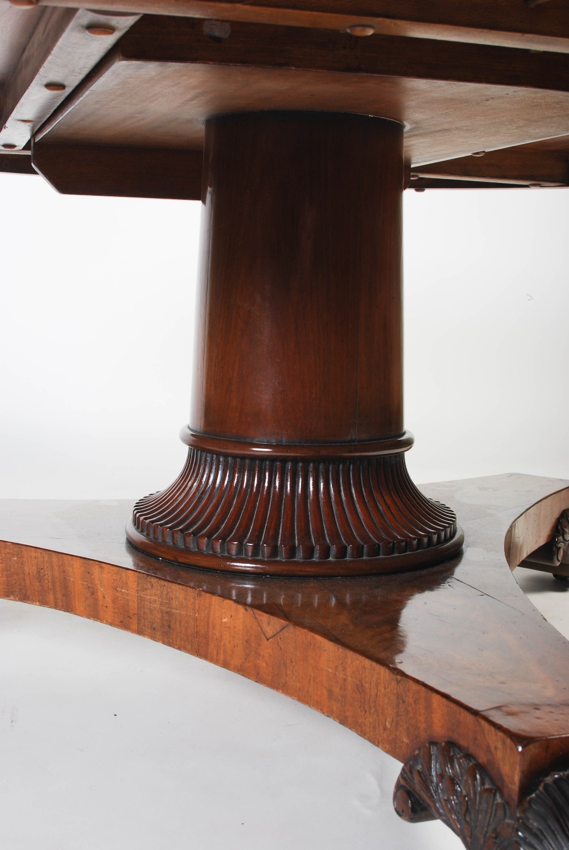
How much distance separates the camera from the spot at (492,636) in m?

1.25 m

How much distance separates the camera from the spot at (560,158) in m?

1.73 m

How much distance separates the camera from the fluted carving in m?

1.41 m

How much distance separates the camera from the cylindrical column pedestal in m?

1.40 m

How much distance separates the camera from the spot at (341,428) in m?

1.41 m

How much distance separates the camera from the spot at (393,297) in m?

1.45 m

